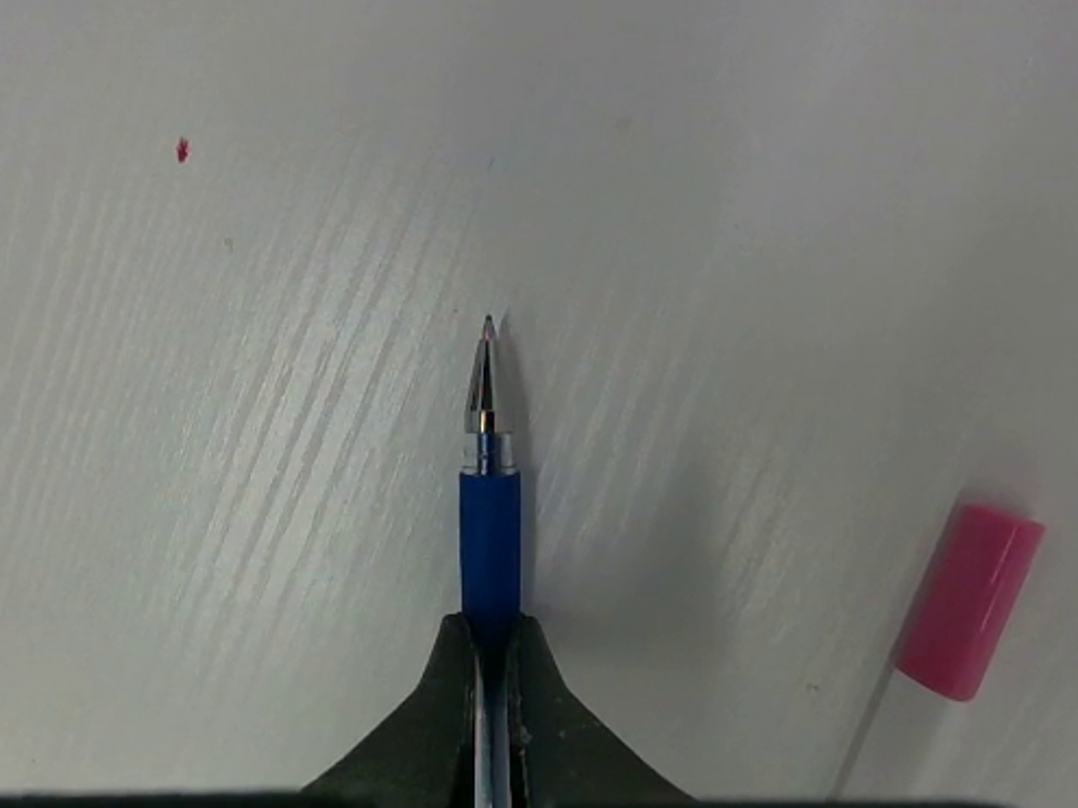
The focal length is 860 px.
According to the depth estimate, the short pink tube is 0.135 m from the camera.
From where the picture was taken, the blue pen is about 0.141 m away.
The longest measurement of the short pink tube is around 0.031 m.
